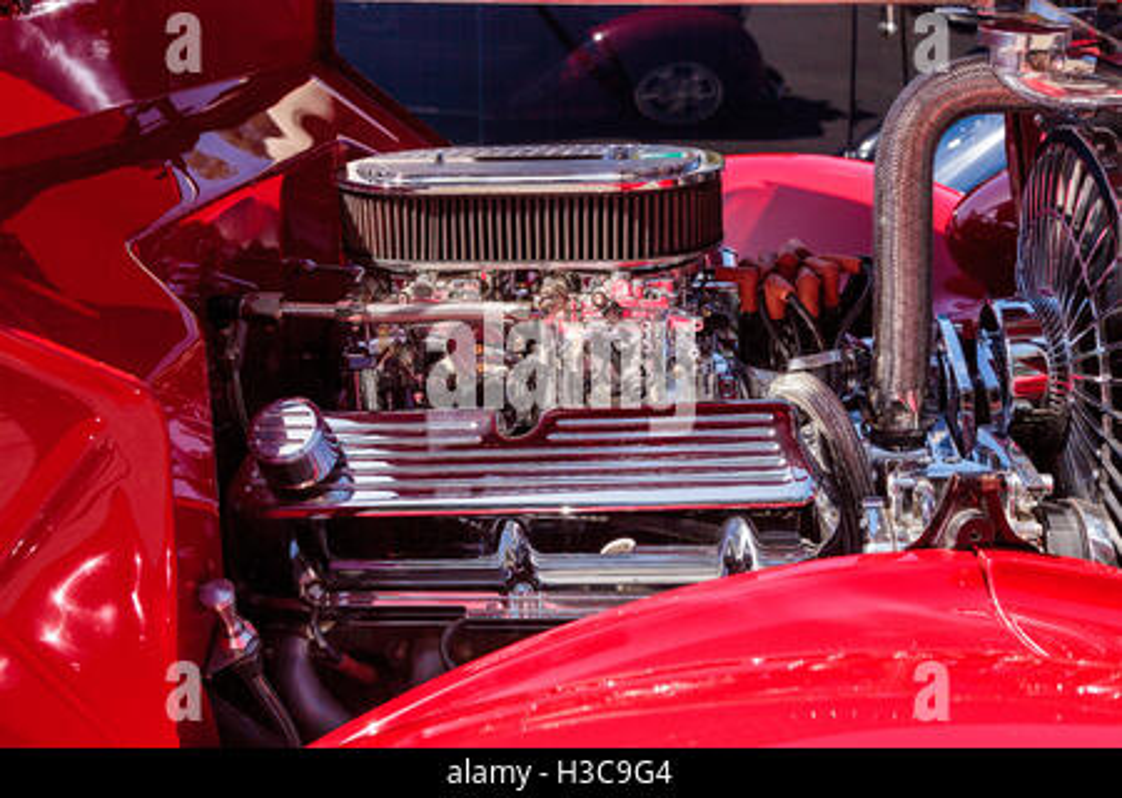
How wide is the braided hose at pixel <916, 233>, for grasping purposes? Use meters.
Somewhere near 0.045 meters.

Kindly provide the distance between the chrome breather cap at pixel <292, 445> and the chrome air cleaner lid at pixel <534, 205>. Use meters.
My estimate is 0.292 meters.

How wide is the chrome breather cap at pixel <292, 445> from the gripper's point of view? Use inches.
Close to 2.9 inches.

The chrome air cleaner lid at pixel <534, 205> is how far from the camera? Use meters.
Its depth is about 1.595 meters.

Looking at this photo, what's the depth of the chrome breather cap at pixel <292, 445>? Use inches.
58.7 inches, roughly.

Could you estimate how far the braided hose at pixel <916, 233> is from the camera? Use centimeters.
Roughly 154.1 centimeters from the viewpoint.

